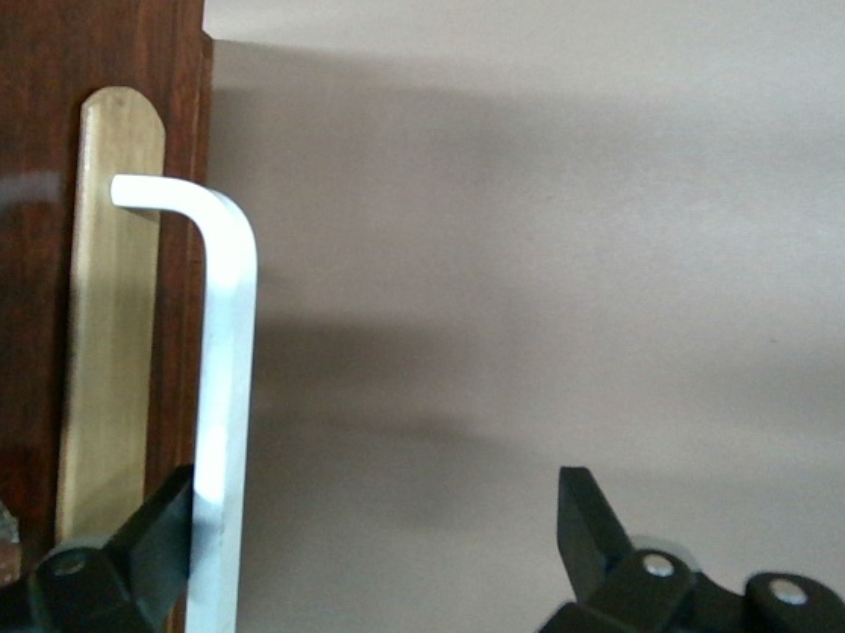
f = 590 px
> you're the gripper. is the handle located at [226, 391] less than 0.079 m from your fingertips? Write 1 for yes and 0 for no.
1
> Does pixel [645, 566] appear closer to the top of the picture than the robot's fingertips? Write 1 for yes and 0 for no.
0
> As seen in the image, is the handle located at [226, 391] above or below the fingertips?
above
